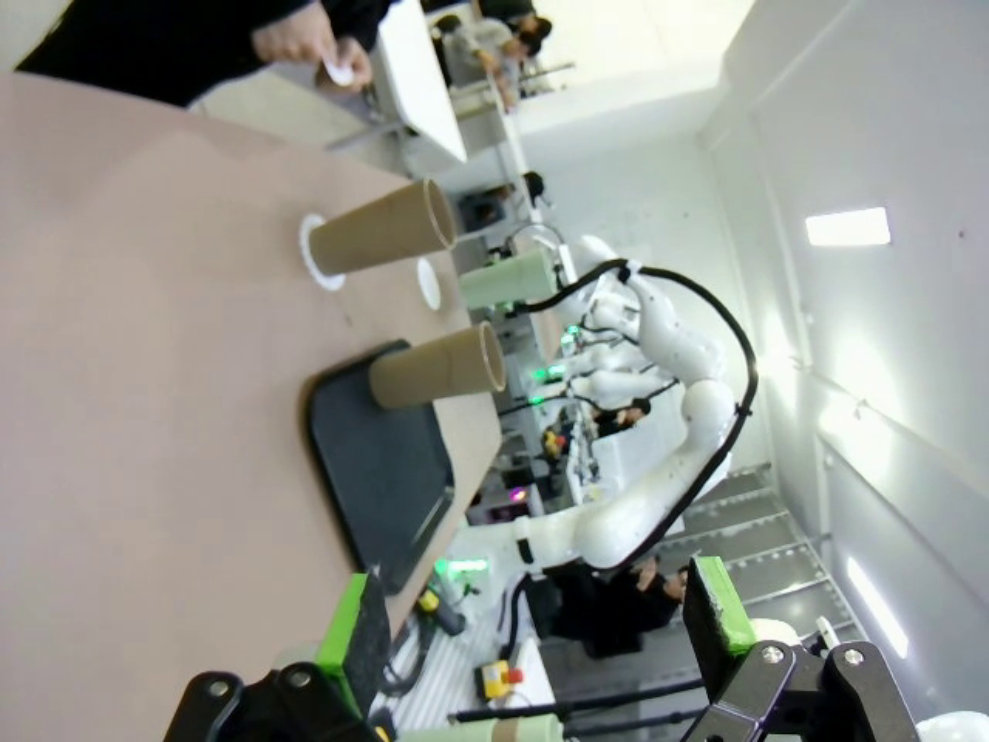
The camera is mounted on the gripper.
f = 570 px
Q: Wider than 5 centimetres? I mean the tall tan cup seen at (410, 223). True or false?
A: True
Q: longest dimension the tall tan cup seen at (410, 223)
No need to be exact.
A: 17 centimetres.
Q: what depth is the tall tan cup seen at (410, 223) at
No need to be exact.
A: I'd say 59 centimetres.
